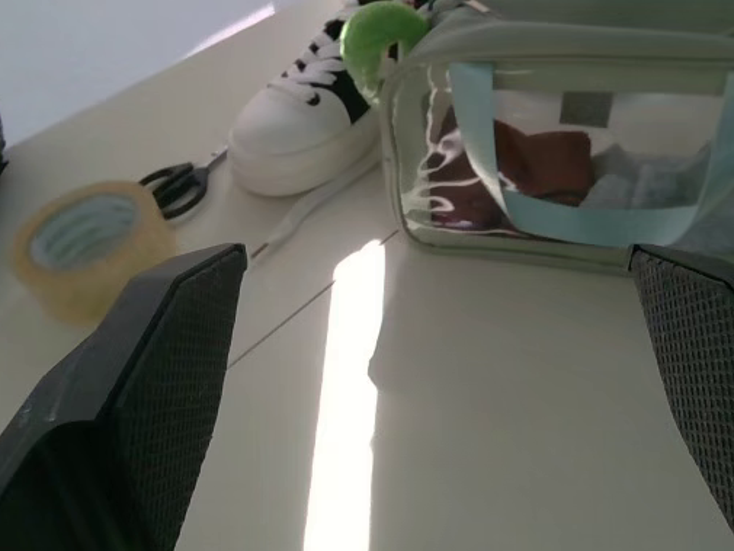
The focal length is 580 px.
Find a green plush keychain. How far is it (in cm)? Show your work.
Position in the image: (387, 23)
Endpoints: (352, 78), (403, 3)
Apparent span = √((403 − 352)² + (78 − 3)²) = 91 px
True span ≈ 5.1 cm
Depth = focal length × true span ÷ apparent span = 580 × 5.1 ÷ 91 = 32.5 cm
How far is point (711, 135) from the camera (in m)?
0.298
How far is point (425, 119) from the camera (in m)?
0.340
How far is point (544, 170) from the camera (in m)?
0.341
